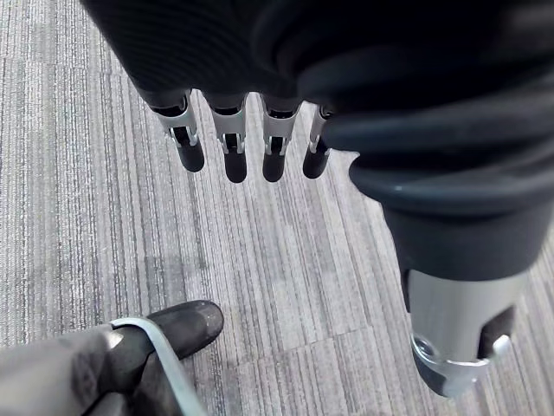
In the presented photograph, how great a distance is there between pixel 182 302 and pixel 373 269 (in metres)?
0.348

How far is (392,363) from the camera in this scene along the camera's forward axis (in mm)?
471

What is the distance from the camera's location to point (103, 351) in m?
0.155

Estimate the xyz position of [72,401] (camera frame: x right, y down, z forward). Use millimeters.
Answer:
(-109, 95, 133)

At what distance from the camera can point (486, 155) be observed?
0.047m

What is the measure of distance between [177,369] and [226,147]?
0.503ft

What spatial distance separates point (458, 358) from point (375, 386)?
456mm

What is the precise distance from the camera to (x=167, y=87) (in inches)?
2.84

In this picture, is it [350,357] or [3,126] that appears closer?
[3,126]

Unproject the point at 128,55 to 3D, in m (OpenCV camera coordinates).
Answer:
(-0.036, -0.038, 0.061)

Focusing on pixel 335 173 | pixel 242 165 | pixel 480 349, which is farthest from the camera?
pixel 335 173

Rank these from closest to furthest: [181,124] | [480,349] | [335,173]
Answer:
[480,349] < [181,124] < [335,173]

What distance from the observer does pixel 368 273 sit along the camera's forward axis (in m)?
0.499

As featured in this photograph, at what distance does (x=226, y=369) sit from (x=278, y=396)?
89mm

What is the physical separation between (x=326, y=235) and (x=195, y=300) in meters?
0.249

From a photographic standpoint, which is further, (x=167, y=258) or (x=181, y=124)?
(x=167, y=258)

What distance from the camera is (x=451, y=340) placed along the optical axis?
7.5 centimetres

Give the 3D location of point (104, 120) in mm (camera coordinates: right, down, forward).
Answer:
(-259, -139, 377)

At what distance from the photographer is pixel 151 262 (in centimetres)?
35.6

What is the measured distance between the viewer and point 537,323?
0.737m

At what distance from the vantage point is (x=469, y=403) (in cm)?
53.2

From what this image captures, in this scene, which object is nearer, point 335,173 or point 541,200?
point 541,200

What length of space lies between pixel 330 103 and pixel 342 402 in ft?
1.592
